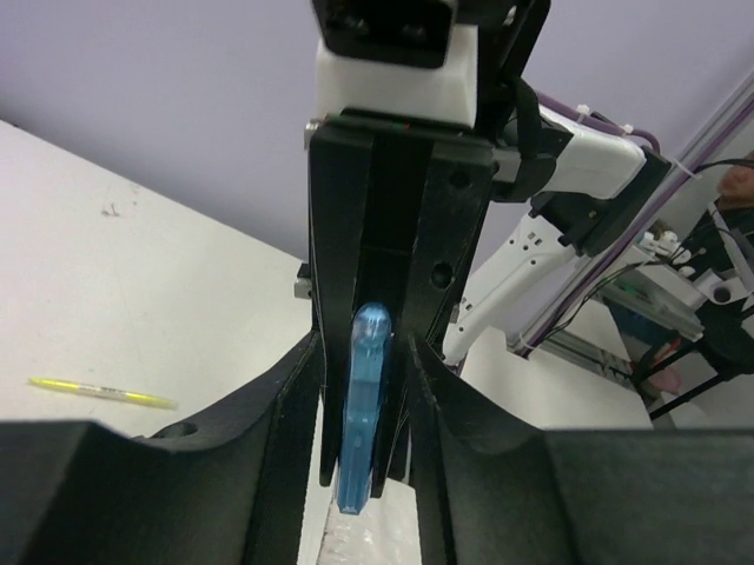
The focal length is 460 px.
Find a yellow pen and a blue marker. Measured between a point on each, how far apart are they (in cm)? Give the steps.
Yellow pen: pixel (79, 389), depth ~ 47.8 cm
Blue marker: pixel (370, 330), depth ~ 14.3 cm
Offset in the image plane ~ 33.0 cm
Depth offset = 47.8 - 14.3 = 33.5 cm
Distance = sqrt(offset in the image plane**2 + depth offset**2) = sqrt(33.0**2 + 33.5**2) = 47.0 cm
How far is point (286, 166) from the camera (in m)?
0.765
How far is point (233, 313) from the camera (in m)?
0.656
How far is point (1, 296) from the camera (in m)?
0.521
